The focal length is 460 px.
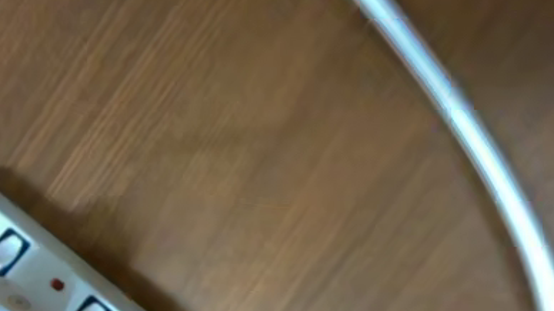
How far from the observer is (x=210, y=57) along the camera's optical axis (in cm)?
23.2

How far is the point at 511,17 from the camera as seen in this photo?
21.3 cm

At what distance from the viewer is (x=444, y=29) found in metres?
0.22

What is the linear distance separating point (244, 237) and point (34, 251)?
10.2cm

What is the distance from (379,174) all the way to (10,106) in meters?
0.20

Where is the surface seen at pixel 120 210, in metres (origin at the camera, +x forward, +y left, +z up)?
(0.233, 0.080, -0.028)

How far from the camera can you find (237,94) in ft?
0.75

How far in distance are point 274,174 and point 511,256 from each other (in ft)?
0.37

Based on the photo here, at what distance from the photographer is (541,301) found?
0.20m

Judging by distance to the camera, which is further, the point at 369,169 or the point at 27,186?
the point at 27,186

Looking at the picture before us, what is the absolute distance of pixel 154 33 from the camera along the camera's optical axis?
0.778 feet

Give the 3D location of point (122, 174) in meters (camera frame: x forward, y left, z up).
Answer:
(0.234, 0.079, -0.010)

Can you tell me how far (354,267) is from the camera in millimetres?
214

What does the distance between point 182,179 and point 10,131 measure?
0.10 meters

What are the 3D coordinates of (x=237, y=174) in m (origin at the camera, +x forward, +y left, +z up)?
(0.225, 0.019, -0.010)

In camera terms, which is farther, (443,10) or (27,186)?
(27,186)

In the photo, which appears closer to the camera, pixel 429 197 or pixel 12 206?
pixel 429 197

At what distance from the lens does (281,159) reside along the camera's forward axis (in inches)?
8.78

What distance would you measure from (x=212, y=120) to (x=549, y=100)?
15.3 cm

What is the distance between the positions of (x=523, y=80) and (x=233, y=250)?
0.503 feet

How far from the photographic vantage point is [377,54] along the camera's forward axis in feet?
0.72
